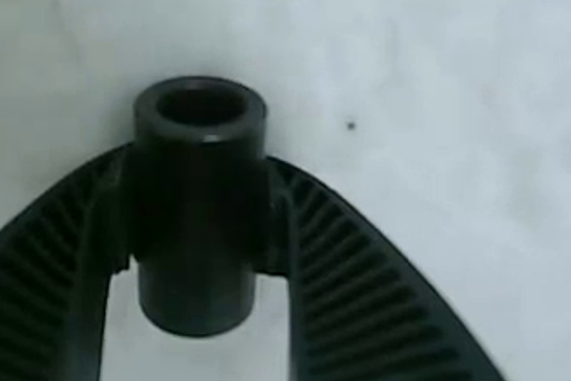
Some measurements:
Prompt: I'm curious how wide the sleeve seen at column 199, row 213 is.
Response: Somewhere near 2.3 centimeters.

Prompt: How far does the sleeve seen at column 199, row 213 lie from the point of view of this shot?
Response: I'd say 11.4 centimeters.

